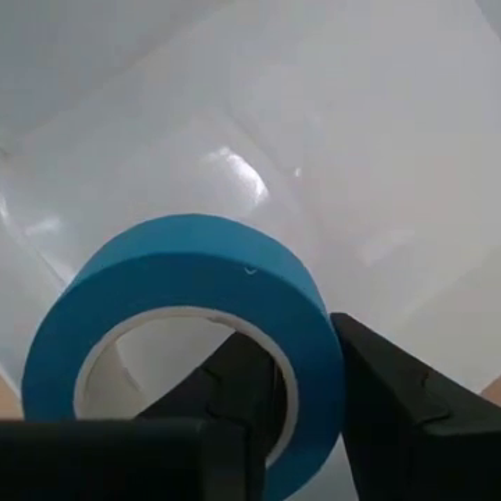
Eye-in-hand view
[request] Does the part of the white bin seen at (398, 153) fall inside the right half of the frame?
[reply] yes
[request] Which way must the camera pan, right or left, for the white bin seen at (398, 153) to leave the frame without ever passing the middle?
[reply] left
